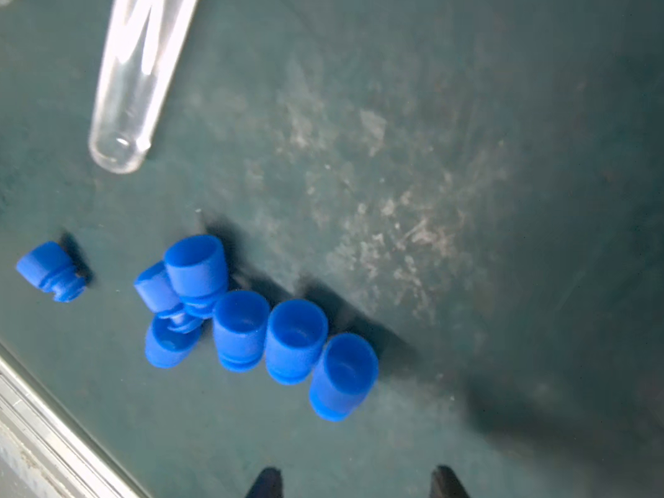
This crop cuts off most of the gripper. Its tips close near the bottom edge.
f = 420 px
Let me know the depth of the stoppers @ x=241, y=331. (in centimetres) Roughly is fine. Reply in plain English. The stoppers @ x=241, y=331 appear at a camera distance of 11 cm.
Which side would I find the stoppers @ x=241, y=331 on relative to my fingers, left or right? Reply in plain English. Horizontally, the stoppers @ x=241, y=331 are offset from the gripper to the left.
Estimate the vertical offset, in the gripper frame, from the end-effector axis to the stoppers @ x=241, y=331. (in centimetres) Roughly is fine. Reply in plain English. In the gripper's frame, the stoppers @ x=241, y=331 sits relative to its pointing line, up or down, at 2 cm up.
